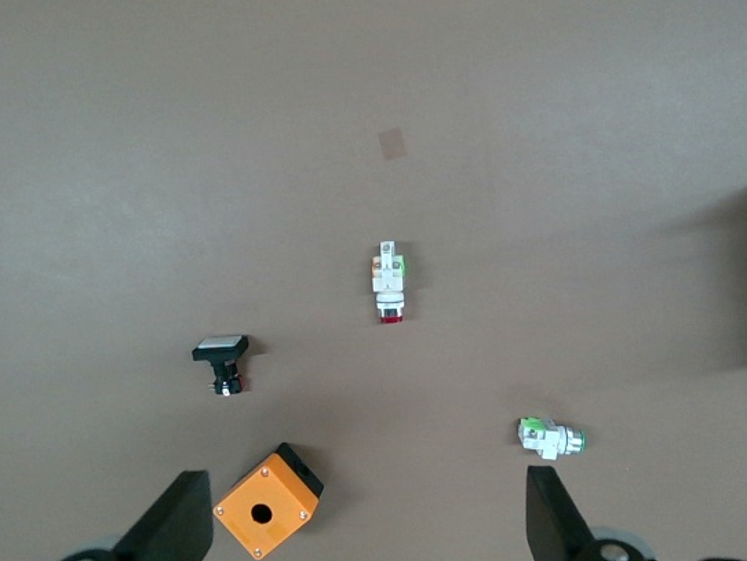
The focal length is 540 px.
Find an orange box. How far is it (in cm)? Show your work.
Pixel: (270, 503)
Edges: (246, 474), (296, 530)
Size in pixels = √((296 - 246)² + (530 - 474)²) = 75 px
Real size ≈ 7.4 cm
Distance from the camera = focal length × real size / size in pixels = 540 × 7.4 / 75 = 53.3 cm
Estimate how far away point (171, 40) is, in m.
0.553
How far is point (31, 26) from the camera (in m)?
0.561
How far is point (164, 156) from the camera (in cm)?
56.6
